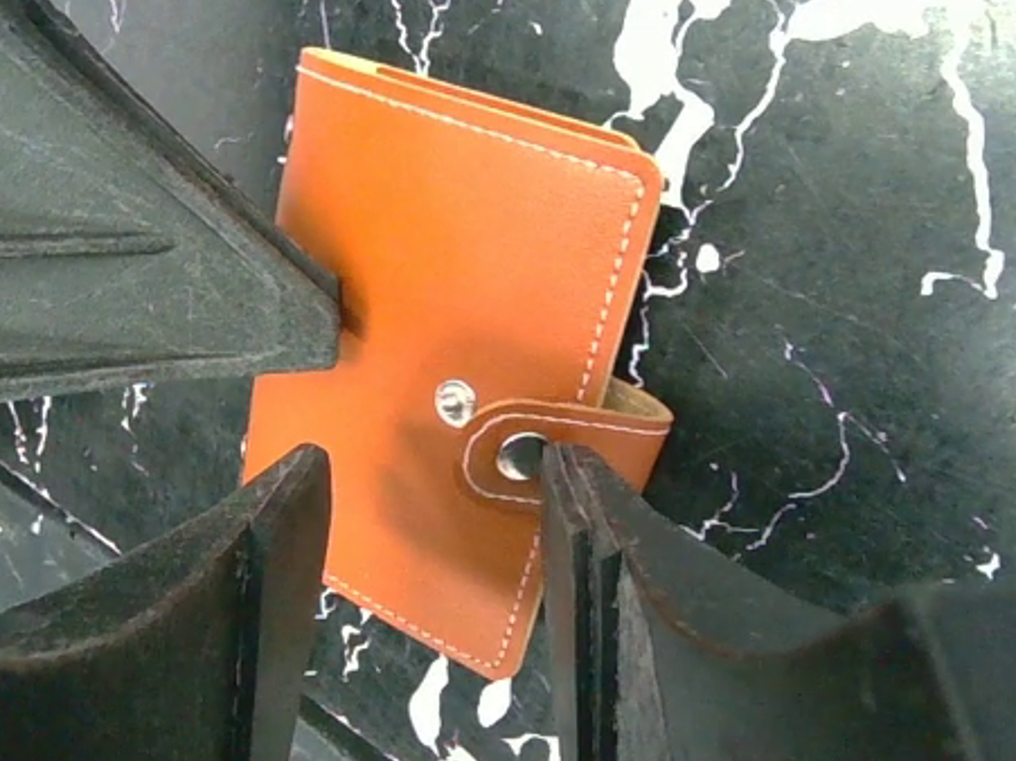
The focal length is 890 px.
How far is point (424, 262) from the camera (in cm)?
15.9
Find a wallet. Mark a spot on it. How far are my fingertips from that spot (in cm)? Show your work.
Where the fingertips would meet: at (433, 459), depth: about 14.9 cm
Wallet: at (483, 226), depth: about 15.1 cm
Ahead = object depth - fingertip depth = 15.1 - 14.9 = 0.2 cm
Right of the fingertips: about 0.8 cm
Down from the fingertips: about -3.9 cm
Total distance = sqrt(ahead^2 + right^2 + down^2) = sqrt(0.2^2 + 0.8^2 + (-3.9)^2) = 4.0 cm
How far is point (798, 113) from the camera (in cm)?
13.9
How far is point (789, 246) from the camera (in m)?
0.144
